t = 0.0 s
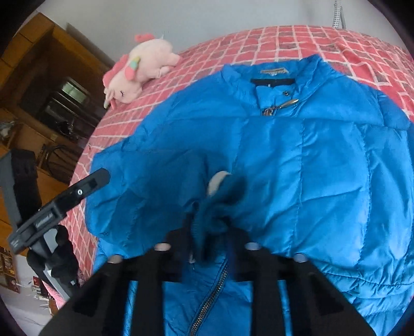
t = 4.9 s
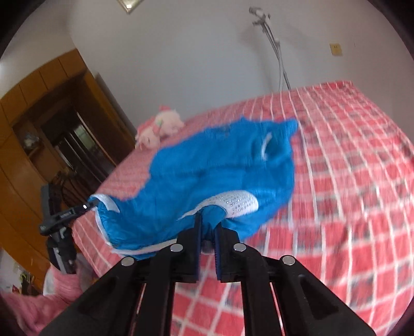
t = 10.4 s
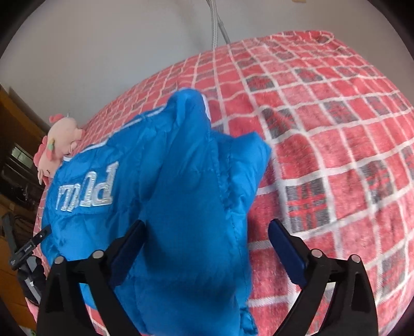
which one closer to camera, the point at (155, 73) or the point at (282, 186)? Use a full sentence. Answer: Between the point at (155, 73) and the point at (282, 186), the one more in the foreground is the point at (282, 186).
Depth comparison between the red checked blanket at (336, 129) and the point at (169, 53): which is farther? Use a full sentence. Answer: Between the point at (169, 53) and the red checked blanket at (336, 129), the one that lies farther from the camera is the point at (169, 53).
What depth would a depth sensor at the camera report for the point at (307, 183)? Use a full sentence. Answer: The distance between the lens and the point at (307, 183) is 4.9 inches.
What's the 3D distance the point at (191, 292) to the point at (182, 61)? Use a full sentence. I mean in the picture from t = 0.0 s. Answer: The straight-line distance between the point at (191, 292) and the point at (182, 61) is 23.5 inches.
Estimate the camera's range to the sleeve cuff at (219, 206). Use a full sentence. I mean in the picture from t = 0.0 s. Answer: The camera's distance to the sleeve cuff at (219, 206) comes out to 4.5 inches.
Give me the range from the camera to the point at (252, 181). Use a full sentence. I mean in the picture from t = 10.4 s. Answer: The camera's distance to the point at (252, 181) comes out to 4.4 inches.
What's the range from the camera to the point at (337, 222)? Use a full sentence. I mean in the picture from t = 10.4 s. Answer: The point at (337, 222) appears at a camera distance of 3.9 inches.
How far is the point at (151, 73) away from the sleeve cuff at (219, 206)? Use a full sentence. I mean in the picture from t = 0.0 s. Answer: The 3D distance between the point at (151, 73) and the sleeve cuff at (219, 206) comes to 21.0 inches.
